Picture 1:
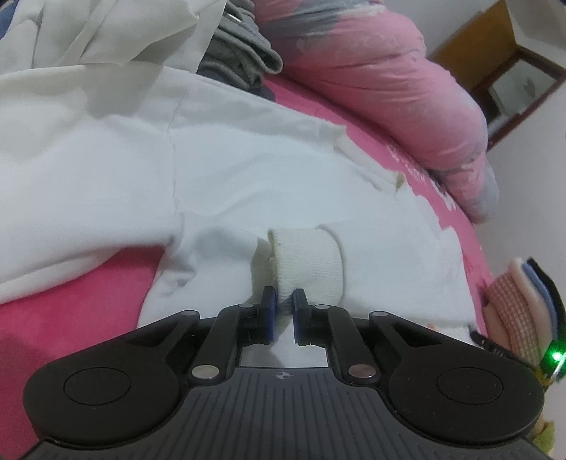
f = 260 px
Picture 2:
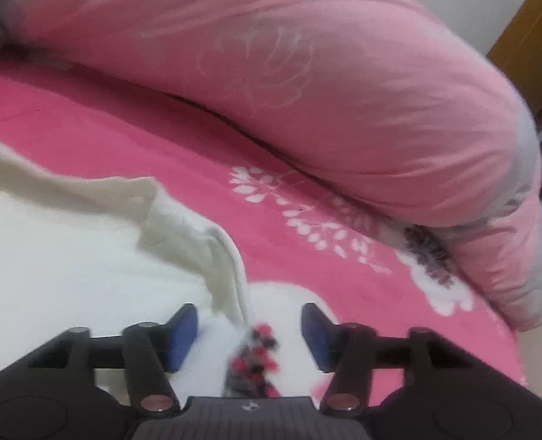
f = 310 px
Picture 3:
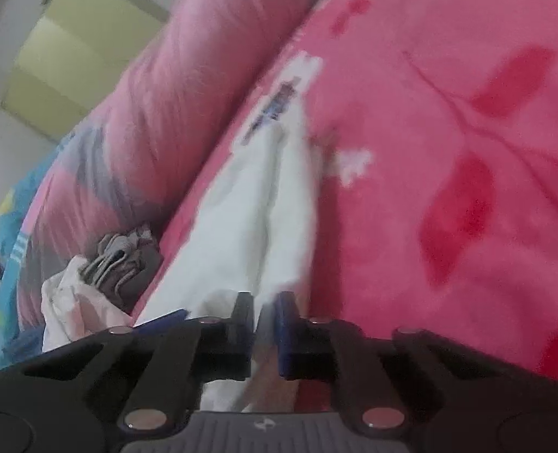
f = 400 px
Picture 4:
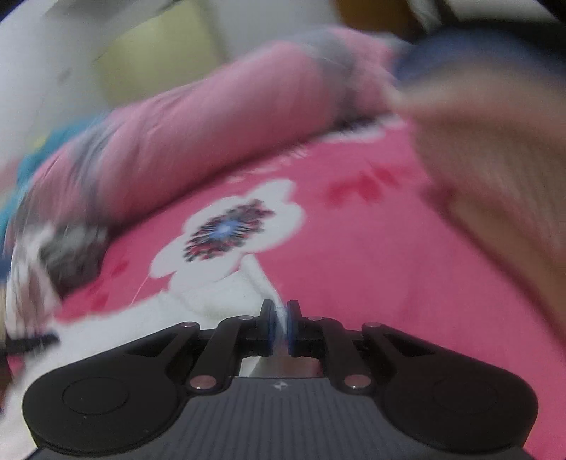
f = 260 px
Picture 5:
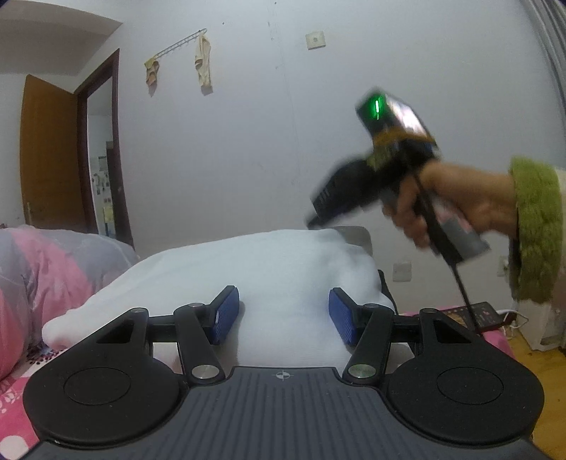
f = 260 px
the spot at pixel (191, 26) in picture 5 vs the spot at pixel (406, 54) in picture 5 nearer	the spot at pixel (406, 54) in picture 5
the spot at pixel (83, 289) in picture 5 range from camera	51 cm
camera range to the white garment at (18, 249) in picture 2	14 cm
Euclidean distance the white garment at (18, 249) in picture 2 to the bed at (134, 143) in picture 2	14 cm
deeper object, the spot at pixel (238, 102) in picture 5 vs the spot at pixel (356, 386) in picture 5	the spot at pixel (238, 102) in picture 5
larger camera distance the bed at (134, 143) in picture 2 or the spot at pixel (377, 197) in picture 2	the spot at pixel (377, 197) in picture 2
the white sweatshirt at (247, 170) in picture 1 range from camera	22 cm
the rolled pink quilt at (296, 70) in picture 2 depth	25 cm
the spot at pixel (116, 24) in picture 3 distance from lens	197 cm
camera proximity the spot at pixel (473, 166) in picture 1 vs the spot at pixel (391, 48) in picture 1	the spot at pixel (391, 48) in picture 1
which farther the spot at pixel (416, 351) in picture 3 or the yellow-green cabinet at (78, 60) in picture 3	the yellow-green cabinet at (78, 60) in picture 3
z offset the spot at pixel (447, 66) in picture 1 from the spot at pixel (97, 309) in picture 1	147 cm
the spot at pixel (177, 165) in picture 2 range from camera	26 cm
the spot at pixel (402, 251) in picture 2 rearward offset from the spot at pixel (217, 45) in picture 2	16 cm
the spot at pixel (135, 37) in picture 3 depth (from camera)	202 cm
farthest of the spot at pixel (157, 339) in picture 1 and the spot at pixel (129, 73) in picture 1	the spot at pixel (129, 73) in picture 1
